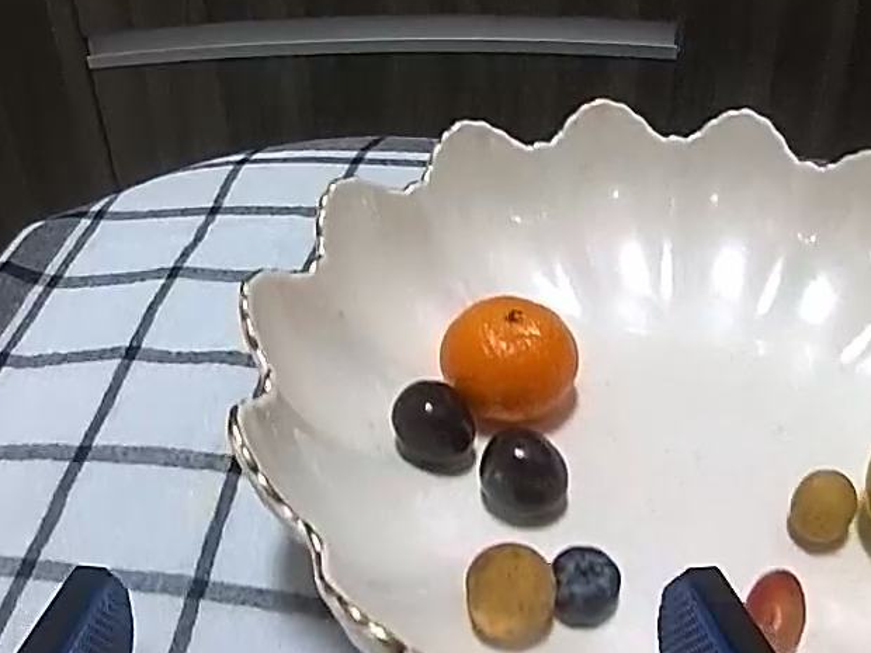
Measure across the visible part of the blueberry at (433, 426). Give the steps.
Actual size ≈ 2.9 cm
Opposite edges: (433, 379), (433, 471)
Size in the image = 471 - 379 = 92 px
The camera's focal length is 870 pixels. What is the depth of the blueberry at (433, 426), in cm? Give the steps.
Distance = focal length × actual size / size in the image = 870 × 2.9 / 92 = 27.4 cm
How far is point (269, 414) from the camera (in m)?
0.235
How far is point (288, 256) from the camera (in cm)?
38.5
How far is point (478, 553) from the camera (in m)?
0.234
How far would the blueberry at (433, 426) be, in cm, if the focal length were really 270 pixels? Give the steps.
Distance = focal length × actual size / size in the image = 270 × 2.9 / 92 = 8.5 cm
